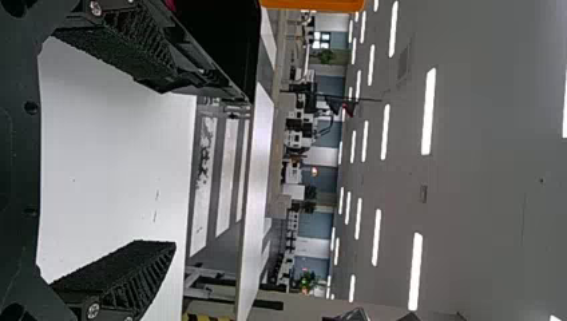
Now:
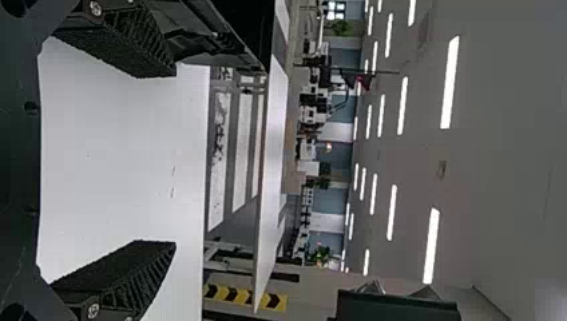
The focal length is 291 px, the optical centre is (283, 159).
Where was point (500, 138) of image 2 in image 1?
[477, 164]
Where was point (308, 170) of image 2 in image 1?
[293, 194]
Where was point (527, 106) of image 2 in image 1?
[500, 134]
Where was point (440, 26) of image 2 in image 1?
[418, 58]
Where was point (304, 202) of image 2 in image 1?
[289, 227]
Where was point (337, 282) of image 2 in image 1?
[322, 310]
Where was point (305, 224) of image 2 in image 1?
[290, 248]
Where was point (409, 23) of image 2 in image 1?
[390, 54]
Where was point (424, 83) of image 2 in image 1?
[405, 111]
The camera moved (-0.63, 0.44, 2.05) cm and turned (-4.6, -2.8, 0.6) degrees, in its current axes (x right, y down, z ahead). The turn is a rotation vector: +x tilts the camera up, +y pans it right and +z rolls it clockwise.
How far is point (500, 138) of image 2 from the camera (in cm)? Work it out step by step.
Same point in image 1: (477, 164)
Lens distortion: small
Without the rotation = (477, 164) rotated by (4.6, 2.8, -0.6) degrees = (499, 138)
Disparity in x = 499 - 500 = -1 px, too small to triangulate
Estimated depth ≈ 279.7 cm
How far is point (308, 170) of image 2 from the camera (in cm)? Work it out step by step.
Same point in image 1: (293, 194)
Lens distortion: small
Without the rotation = (293, 194) rotated by (4.6, 2.8, -0.6) degrees = (307, 170)
Disparity in x = 307 - 308 = -1 px, too small to triangulate
Estimated depth ≈ 1097.0 cm
